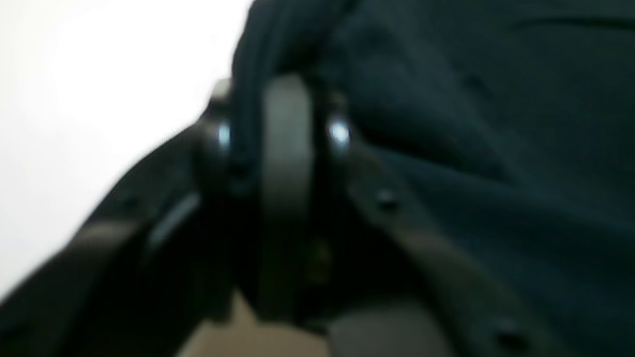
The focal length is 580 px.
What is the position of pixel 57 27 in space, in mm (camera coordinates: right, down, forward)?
(-139, -81, 295)

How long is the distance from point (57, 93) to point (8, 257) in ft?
0.284

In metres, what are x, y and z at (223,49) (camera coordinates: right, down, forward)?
(-0.051, -0.068, 0.303)

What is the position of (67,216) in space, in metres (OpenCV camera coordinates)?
(-0.109, 0.016, 0.246)

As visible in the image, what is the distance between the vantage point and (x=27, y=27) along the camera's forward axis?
29.3cm

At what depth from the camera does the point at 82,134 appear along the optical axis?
0.876ft

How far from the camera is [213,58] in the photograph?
0.984 ft

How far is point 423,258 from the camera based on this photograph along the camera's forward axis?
7.8 centimetres

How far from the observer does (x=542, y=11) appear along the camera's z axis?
0.979ft

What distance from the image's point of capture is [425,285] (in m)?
0.075

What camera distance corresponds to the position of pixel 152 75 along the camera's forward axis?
29.0 centimetres

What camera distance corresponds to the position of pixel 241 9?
32.0cm

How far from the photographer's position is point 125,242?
0.251 feet

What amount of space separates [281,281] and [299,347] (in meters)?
0.134
